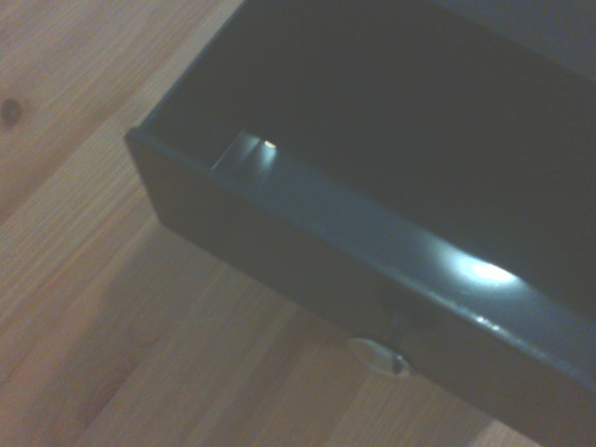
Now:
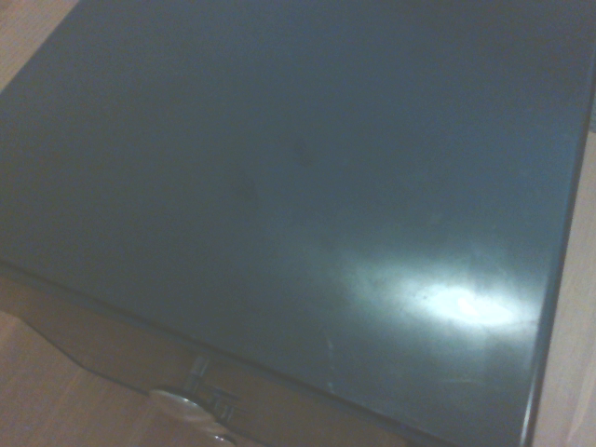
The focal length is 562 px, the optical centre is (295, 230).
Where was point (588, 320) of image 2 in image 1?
out of view
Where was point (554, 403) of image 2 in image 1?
out of view
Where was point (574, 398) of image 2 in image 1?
out of view
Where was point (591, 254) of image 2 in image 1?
out of view
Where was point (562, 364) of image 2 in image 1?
out of view
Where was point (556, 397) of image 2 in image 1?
out of view
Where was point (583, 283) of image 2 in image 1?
out of view
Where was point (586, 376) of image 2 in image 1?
out of view
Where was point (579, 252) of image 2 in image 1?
out of view
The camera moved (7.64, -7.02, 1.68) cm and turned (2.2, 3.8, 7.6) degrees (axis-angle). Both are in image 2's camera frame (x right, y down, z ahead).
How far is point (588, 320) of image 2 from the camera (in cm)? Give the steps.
Same point in image 1: out of view, so can't triangulate
Depth ~ 30.5 cm
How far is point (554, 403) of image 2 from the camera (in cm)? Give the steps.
Same point in image 1: out of view, so can't triangulate
Depth ~ 28.4 cm
